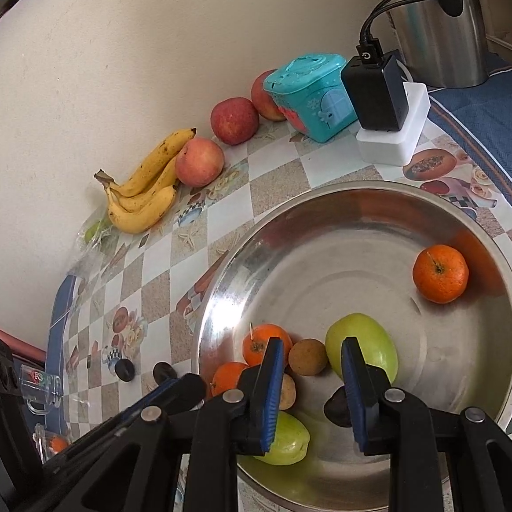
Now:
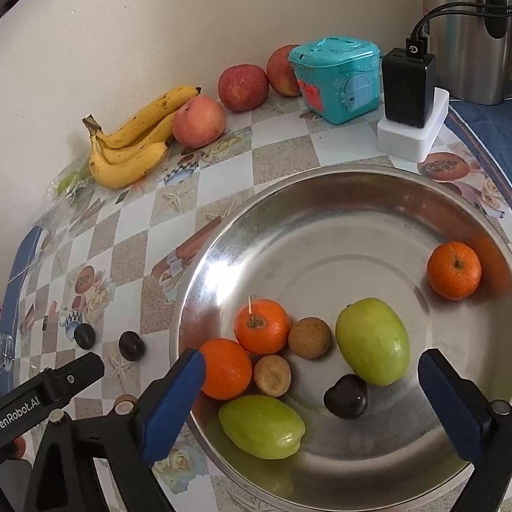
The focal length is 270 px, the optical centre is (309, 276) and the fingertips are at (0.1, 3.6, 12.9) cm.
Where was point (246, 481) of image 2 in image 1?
[262, 487]
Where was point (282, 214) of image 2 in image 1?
[277, 243]
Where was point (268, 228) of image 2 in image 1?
[267, 258]
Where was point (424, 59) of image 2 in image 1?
[381, 62]
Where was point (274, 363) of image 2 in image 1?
[279, 380]
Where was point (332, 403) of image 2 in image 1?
[330, 413]
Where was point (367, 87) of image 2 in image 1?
[343, 100]
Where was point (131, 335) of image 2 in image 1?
[163, 365]
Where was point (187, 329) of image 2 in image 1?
[206, 357]
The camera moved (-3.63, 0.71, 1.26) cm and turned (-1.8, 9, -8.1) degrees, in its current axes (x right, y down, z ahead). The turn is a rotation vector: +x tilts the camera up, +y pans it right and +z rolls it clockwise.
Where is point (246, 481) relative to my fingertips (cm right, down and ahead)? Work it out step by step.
Same point in image 1: (262, 487)
Lens distortion: too large to triangulate
Depth ≈ 11.9 cm
Right of the camera ≈ -3.6 cm
Down from the camera ≈ 11.8 cm
Offset = (right, down, depth) − fingertips = (-3.6, 11.8, 11.9) − (0.1, 3.6, 12.9) = (-3.7, 8.2, -1.0) cm
Between the fingers? no
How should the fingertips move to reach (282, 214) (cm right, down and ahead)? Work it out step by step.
Same point in image 1: (277, 243)
Lens distortion: small
Without the rotation = (277, 243) rotated by (1.8, -9, 8.1) degrees = (239, 226)
Disparity in x = 239 − 282 = -43 px
Pixels from centre = 239 − 309 = -70 px
Depth = (focal length × move right − pixels from centre × move ahead) / disparity = (270 × (-3.63) − (-70) × 1.26) / (-43) = (-980.1 − (-88.2)) / (-43) = -891.9 / (-43) = 20.7 cm
Right of the camera = (x − centre x) × depth / focal length = (282 − 309) × 20.7 / 270 = -2.1 cm
Down from the camera = (y − centre y) × depth / focal length = (214 − 276) × 20.7 / 270 = -4.8 cm
Offset = (right, down, depth) − fingertips = (-2.1, -4.8, 20.7) − (0.1, 3.6, 12.9) = (-2.2, -8.4, 7.8) cm
Between the fingers? no
